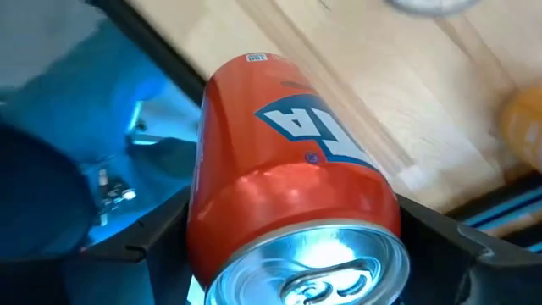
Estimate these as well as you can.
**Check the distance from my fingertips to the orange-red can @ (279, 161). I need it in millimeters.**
43

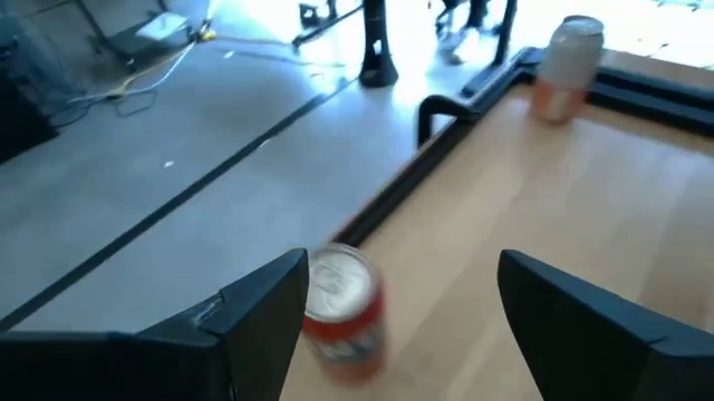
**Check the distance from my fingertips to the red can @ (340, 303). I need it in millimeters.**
107

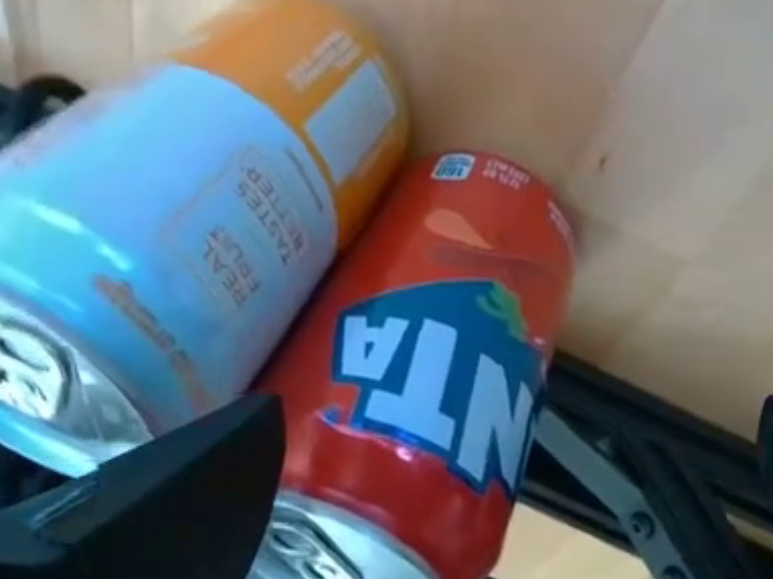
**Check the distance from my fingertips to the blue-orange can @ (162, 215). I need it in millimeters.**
70

